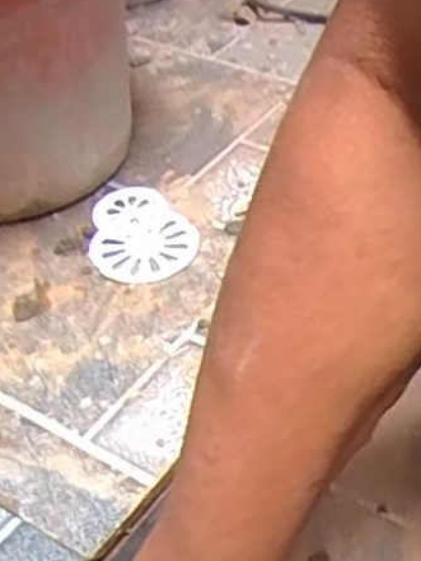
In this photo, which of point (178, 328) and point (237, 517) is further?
point (178, 328)

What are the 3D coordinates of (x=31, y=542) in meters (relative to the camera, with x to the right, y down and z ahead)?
(-0.095, 0.139, 0.409)

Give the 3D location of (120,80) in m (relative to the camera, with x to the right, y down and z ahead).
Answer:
(-0.065, -0.144, 0.615)

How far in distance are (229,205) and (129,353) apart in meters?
0.161

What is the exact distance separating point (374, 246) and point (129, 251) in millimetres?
305

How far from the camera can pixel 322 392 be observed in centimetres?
30.2

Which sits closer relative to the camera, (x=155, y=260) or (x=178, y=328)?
(x=178, y=328)

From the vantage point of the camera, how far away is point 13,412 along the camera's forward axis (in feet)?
1.567

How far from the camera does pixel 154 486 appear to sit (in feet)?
1.395

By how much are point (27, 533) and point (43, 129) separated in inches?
11.30

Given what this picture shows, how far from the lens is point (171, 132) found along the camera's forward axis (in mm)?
687

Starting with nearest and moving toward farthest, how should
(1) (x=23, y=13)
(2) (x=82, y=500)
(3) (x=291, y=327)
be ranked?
(3) (x=291, y=327)
(2) (x=82, y=500)
(1) (x=23, y=13)

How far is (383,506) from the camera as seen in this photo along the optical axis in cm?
48.7

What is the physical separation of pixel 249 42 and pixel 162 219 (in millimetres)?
286

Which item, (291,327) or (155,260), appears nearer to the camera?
(291,327)

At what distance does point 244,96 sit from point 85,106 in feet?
0.599

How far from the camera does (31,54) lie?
0.534m

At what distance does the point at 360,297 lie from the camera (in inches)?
11.59

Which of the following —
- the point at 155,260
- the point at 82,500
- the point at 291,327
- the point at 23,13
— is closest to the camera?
the point at 291,327

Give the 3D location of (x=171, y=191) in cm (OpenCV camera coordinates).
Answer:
(-2.9, -6.6, 62.9)

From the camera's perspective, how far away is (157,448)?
44.6 cm

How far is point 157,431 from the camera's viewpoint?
45.4 centimetres

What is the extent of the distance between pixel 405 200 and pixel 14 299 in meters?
0.337
